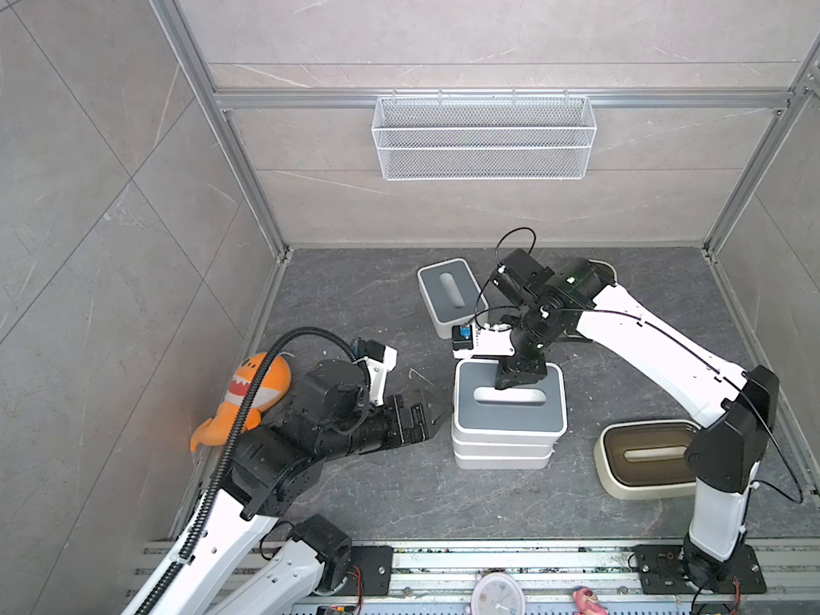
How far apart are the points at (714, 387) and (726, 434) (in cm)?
4.8
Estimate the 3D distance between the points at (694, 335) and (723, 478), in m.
0.61
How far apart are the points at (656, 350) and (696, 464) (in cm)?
14.1
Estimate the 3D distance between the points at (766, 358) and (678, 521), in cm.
48.8
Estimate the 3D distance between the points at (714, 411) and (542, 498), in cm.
45.9
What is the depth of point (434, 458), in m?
0.87
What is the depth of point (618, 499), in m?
0.82
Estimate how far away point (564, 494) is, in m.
0.83
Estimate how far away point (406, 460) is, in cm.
87.1
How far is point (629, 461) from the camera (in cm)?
80.4
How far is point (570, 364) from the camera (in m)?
1.00
